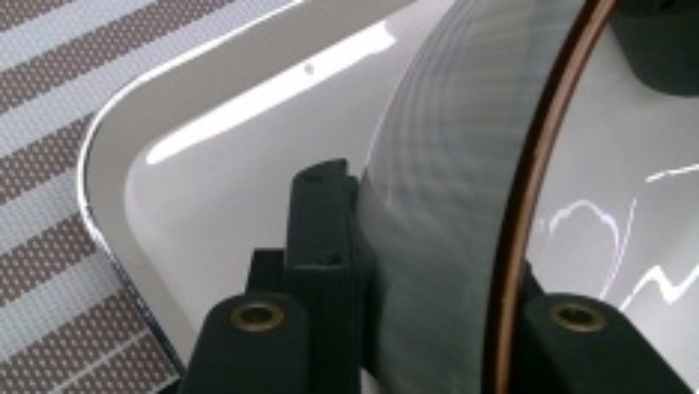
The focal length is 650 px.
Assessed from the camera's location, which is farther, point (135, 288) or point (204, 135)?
point (204, 135)

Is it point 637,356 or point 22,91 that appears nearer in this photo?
point 637,356

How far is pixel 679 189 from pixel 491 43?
0.363ft

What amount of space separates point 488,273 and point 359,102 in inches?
4.93

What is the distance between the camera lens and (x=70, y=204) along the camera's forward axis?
0.526ft

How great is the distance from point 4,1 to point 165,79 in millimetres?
60

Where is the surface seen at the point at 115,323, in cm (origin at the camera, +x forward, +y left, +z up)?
(15.2, 5.6, -3.0)

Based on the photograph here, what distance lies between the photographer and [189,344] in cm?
14.8

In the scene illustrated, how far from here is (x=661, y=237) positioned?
0.164 meters

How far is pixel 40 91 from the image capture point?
0.556 ft

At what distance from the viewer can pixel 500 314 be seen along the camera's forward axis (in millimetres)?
66

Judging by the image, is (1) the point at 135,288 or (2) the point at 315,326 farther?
(1) the point at 135,288

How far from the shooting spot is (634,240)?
6.47 inches

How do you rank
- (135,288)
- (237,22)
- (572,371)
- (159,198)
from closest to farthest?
(572,371) < (135,288) < (159,198) < (237,22)

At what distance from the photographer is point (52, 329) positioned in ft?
0.488

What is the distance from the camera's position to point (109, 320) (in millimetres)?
152

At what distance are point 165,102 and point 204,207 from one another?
0.093ft

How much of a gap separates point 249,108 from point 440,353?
0.118 metres

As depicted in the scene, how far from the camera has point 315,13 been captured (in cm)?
18.1

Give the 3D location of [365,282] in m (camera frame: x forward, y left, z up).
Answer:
(0.086, -0.002, -0.011)

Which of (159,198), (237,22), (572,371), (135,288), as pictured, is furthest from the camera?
(237,22)

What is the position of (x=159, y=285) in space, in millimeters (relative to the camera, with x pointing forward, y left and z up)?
(154, 45, -21)

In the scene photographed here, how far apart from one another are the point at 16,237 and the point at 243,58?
7.3 centimetres
